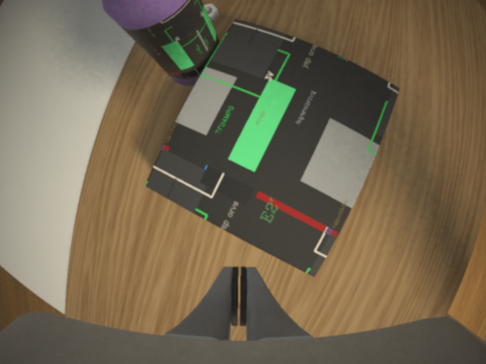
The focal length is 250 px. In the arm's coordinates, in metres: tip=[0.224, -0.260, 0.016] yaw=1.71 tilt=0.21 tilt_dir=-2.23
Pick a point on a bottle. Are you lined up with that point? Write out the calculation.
Bottle: at (164, 22)
Spot straight below the gripper: (256, 247)
Gap right in the image ~ -0.049 m
Gap up in the image ~ 0.136 m
Image right, in the arm's axes = (cos(yaw), sin(yaw)) = (cos(1.71), sin(1.71)) = (-0.139, 0.990)
Image up, in the arm's axes = (-sin(yaw), cos(yaw)) = (-0.990, -0.139)
Move = gap right * image right + gap up * image up = -0.049 * (-0.139, 0.990) + 0.136 * (-0.990, -0.139) = (-0.128, -0.067) m
Goal = tip + move = (0.224, -0.260) + (-0.128, -0.067) = (0.096, -0.327) m
Length of the move = sqrt((-0.128)**2 + (-0.067)**2) = 0.144 m
Lined up (within 0.02 m)? 0.144 >= 0.02, so no
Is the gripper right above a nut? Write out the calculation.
Nut: at (214, 12)
Spot straight below the gripper: (256, 247)
Gap right in the image ~ -0.041 m
Gap up in the image ~ 0.211 m
Image right, in the arm's axes = (cos(yaw), sin(yaw)) = (cos(1.71), sin(1.71)) = (-0.139, 0.990)
Image up, in the arm's axes = (-sin(yaw), cos(yaw)) = (-0.990, -0.139)
Move = gap right * image right + gap up * image up = -0.041 * (-0.139, 0.990) + 0.211 * (-0.990, -0.139) = (-0.203, -0.070) m
Goal = tip + move = (0.224, -0.260) + (-0.203, -0.070) = (0.021, -0.330) m
Length of the move = sqrt((-0.203)**2 + (-0.070)**2) = 0.215 m
Lined up (within 0.02 m)? 0.215 >= 0.02, so no
